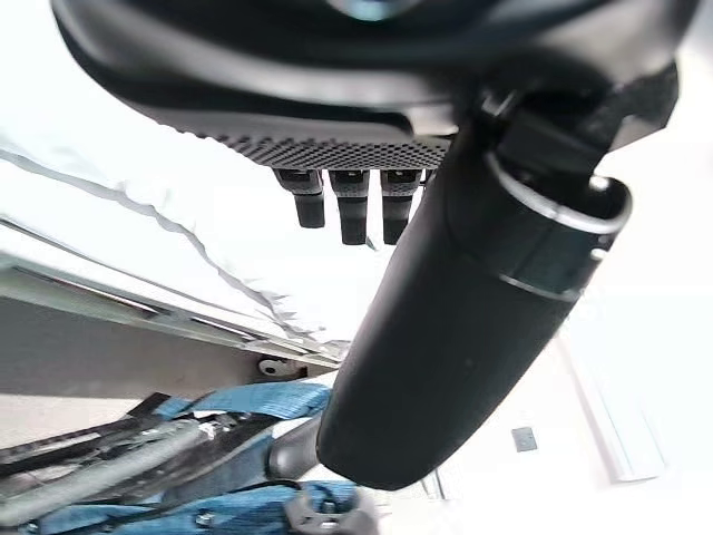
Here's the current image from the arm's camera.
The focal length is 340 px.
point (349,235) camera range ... 194 millimeters
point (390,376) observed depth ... 63 millimeters
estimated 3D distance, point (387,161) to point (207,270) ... 468 millimeters
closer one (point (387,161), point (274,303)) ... Point (387,161)
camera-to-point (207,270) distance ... 480 millimeters
